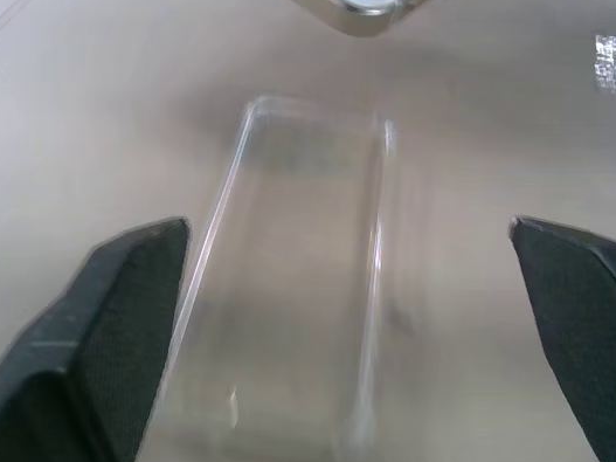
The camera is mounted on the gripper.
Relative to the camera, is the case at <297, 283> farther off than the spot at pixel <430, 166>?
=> no
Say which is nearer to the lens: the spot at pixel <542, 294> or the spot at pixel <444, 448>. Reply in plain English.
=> The spot at pixel <542, 294> is closer.
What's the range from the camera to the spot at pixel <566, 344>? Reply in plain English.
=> About 79 mm from the camera.
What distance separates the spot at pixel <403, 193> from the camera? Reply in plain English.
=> Looks like 160 mm.
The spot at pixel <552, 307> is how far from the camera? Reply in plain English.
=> 83 mm or so.
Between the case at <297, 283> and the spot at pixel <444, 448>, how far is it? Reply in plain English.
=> I get 59 mm.
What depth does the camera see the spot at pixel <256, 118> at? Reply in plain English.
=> 174 mm or so.
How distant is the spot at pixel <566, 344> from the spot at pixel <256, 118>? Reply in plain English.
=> Straight line: 131 mm.
